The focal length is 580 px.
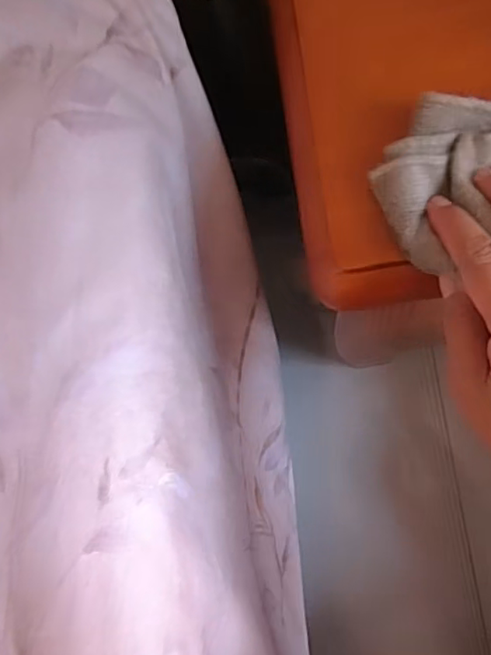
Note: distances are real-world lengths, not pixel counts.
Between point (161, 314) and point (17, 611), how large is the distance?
5.95 inches

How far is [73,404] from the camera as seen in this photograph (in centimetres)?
27.6

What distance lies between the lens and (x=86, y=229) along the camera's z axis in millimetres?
300

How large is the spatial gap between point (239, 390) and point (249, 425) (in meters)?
0.032

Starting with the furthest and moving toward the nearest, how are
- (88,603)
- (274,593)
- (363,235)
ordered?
(274,593)
(363,235)
(88,603)

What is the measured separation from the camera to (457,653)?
2.483 ft

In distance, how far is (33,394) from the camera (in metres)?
0.277

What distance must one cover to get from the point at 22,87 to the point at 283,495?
1.192 feet

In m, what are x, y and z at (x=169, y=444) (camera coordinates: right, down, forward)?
(-0.039, 0.061, 0.309)

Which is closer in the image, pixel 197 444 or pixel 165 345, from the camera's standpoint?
pixel 165 345

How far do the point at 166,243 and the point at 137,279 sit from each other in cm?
3.1

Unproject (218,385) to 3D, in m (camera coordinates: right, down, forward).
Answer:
(-0.017, 0.040, 0.403)

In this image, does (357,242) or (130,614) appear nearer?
(130,614)

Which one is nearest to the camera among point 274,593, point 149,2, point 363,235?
point 363,235

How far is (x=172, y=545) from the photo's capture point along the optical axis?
0.950ft

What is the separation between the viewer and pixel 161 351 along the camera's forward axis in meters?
0.308

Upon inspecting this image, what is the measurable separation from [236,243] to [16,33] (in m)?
0.175

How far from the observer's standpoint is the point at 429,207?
271mm

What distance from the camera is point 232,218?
0.406 metres

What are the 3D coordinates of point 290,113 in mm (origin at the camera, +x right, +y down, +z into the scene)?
(27, -120, 330)

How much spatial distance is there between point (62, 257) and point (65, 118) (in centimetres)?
6.9

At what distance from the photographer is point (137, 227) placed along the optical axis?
312 mm
